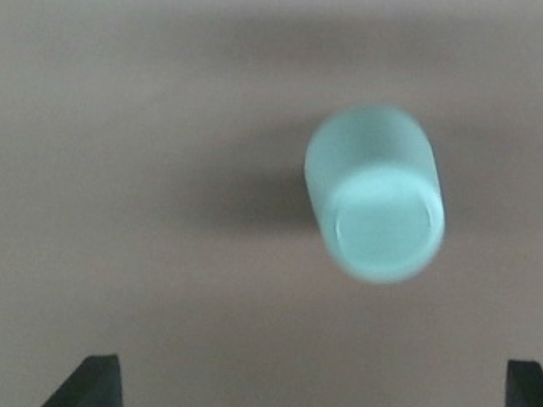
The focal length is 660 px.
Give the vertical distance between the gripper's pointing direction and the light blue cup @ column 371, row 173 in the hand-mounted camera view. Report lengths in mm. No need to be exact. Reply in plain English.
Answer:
Around 28 mm up, I think.
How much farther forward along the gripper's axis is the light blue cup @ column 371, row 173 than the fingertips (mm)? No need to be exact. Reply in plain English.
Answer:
Around 135 mm forward.
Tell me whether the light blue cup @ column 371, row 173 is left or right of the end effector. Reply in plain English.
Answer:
Pretty sure it's right.
